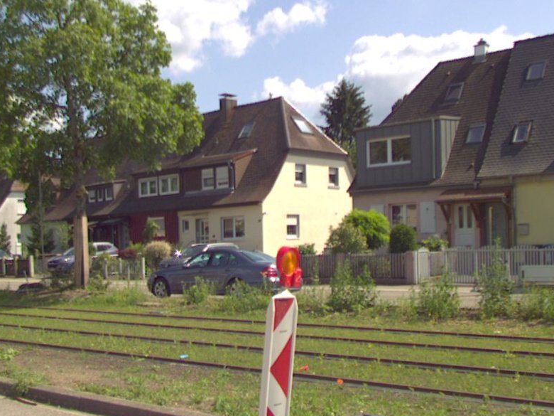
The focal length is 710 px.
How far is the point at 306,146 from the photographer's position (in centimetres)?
3927

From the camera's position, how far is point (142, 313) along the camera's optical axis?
18095 millimetres

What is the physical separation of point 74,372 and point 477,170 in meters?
23.0

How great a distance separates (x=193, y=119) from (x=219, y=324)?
35.9 feet

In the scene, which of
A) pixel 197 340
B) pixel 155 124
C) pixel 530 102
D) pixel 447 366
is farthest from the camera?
pixel 530 102

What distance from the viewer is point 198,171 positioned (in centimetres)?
3897

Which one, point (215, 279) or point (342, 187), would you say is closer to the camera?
point (215, 279)

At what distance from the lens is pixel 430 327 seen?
13792 mm

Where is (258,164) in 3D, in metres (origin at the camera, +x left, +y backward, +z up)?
(1.08, -38.33, 2.23)

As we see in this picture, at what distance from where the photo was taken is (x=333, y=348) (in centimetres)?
1172

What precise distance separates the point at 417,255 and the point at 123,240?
23.1 metres

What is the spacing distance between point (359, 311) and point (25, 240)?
1568 inches

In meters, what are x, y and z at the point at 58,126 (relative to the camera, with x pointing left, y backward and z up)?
(7.98, -25.42, 2.90)

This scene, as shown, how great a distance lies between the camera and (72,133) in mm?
23184

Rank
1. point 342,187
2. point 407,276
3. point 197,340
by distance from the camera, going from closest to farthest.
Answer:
point 197,340 → point 407,276 → point 342,187

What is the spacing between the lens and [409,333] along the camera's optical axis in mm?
13480

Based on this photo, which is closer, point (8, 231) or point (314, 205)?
point (314, 205)

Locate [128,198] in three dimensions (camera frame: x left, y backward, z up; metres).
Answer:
(9.36, -44.03, 0.59)

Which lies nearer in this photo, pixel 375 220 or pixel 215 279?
pixel 215 279

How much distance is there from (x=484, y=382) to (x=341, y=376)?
169 centimetres

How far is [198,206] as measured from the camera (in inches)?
1526

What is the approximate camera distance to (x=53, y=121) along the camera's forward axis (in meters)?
24.7

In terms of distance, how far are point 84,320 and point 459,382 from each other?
39.2ft
